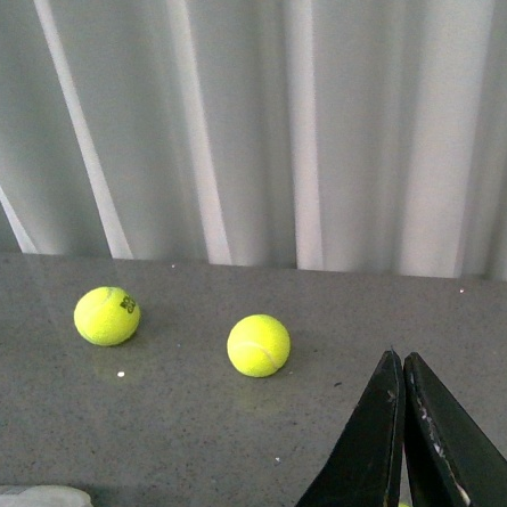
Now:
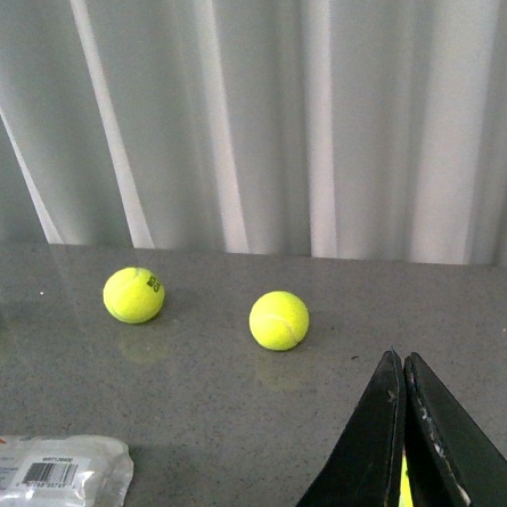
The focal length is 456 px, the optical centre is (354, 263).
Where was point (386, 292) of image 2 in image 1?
[373, 309]
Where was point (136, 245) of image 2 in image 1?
[114, 255]
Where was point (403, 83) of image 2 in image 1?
[392, 91]
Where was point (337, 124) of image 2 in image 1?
[322, 134]
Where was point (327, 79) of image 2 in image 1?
[311, 87]
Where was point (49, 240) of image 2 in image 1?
[23, 250]
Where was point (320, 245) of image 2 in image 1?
[306, 257]
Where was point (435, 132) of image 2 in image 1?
[425, 142]
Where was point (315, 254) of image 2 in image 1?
[300, 266]
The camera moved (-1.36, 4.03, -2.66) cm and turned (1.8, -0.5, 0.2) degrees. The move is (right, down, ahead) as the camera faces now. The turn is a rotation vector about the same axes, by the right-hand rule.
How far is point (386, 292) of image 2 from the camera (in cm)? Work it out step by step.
In image 1: (373, 309)
Lens distortion: small
With the camera's turn undone = (373, 309) rotated by (-1.8, 0.5, -0.2) degrees = (377, 323)
Parallax in y = 323 - 292 = 31 px
Pixels from centre = 323 - 263 = 60 px
Depth = (focal length * move down - pixels from centre * move ahead) / parallax = (456 * 4.03 - 60 * (-2.66)) / 31 = (1837.68 - (-159.6)) / 31 = 1997.28 / 31 = 64.4 cm
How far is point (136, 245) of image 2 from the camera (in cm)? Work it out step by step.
In image 1: (114, 255)
Lens distortion: small
With the camera's turn undone = (114, 255) rotated by (-1.8, 0.5, -0.2) degrees = (119, 270)
Parallax in y = 270 - 245 = 25 px
Pixels from centre = 270 - 263 = 7 px
Depth = (focal length * move down - pixels from centre * move ahead) / parallax = (456 * 4.03 - 7 * (-2.66)) / 25 = (1837.68 - (-18.62)) / 25 = 1856.3 / 25 = 74.3 cm
